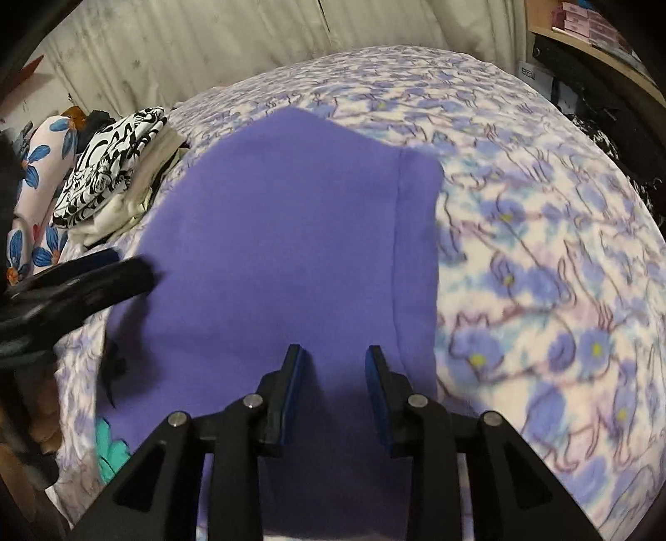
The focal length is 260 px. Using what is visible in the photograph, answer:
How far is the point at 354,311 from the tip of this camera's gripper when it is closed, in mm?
26

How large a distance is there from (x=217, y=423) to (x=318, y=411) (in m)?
0.053

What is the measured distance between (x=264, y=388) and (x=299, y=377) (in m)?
0.018

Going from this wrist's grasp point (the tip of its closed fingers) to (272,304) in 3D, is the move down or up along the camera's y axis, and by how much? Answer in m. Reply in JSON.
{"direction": "up", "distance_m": 0.027}

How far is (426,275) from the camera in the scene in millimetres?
139

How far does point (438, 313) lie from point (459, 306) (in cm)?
1.8

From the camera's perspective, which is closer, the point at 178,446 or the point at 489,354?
the point at 178,446

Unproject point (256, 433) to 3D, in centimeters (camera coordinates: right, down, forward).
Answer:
(-2.3, 4.5, 6.5)

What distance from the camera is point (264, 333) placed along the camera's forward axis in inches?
4.84

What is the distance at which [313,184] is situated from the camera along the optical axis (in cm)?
15.3

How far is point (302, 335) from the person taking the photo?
125 millimetres

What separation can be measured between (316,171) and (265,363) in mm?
122

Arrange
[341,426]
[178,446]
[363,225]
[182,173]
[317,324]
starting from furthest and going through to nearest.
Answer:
[182,173]
[363,225]
[317,324]
[341,426]
[178,446]

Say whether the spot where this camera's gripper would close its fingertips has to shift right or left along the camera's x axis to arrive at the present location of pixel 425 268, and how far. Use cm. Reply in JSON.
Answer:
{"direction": "right", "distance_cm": 5.2}

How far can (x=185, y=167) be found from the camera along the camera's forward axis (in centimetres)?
40.7

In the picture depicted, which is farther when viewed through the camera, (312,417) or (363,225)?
(363,225)

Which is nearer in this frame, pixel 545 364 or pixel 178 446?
pixel 178 446

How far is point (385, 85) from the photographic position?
0.413 metres

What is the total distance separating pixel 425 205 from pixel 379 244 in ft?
0.137

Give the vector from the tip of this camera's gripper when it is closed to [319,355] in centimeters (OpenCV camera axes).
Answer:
(-0.8, -0.3, -0.8)

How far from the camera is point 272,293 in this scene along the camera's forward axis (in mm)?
131

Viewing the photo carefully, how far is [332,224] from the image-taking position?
146 mm

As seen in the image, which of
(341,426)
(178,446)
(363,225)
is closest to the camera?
(178,446)

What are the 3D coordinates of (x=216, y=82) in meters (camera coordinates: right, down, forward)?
(-0.598, -1.039, 0.877)

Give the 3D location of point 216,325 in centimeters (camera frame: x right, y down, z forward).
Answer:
(-6.0, 2.0, 12.0)

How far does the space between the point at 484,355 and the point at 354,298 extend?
10.9 centimetres

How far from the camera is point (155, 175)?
0.401 metres
